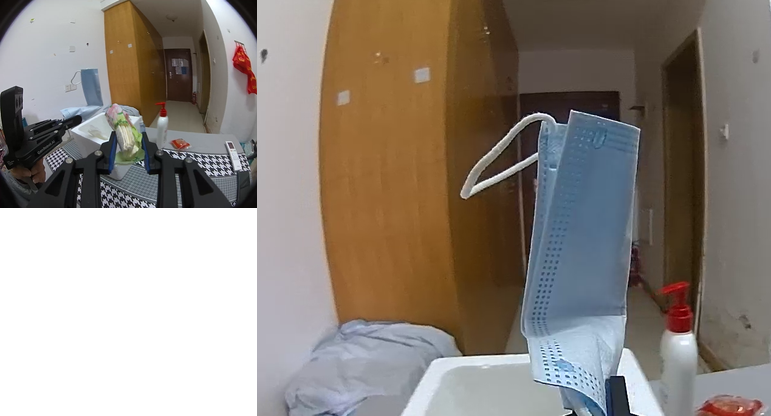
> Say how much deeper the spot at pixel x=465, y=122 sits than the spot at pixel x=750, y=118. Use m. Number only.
0.33
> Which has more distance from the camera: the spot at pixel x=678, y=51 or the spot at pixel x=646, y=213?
spot at pixel x=646, y=213
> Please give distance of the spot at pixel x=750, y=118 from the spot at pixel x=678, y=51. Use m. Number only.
1.10
